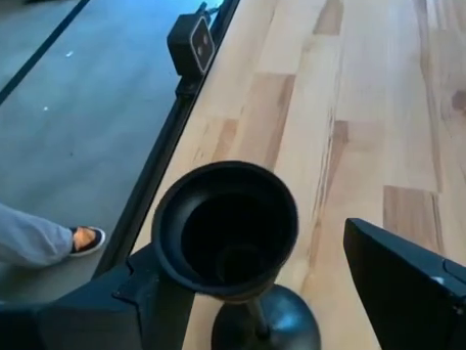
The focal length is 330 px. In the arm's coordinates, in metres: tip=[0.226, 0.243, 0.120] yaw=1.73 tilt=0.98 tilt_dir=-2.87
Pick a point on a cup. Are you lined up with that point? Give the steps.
Cup: at (224, 229)
Going straight down, the gripper lands at: (279, 229)
Error right in the picture ≈ -0.014 m
Error up in the picture ≈ -0.006 m
Picture right, in the arm's axes = (cos(yaw), sin(yaw)) = (cos(1.73), sin(1.73)) = (-0.159, 0.987)
Picture up, in the arm's axes = (-sin(yaw), cos(yaw)) = (-0.987, -0.159)
Move = error right × picture right + error up × picture up = -0.014 × (-0.159, 0.987) + (-0.006) × (-0.987, -0.159) = (0.008, -0.013) m
New position = tip + move = (0.226, 0.243) + (0.008, -0.013) = (0.234, 0.230) m
Distance to move = √(0.008² + (-0.013)²) = 0.015 m
Lined up (within 0.02 m)? 0.015 < 0.02, so yes
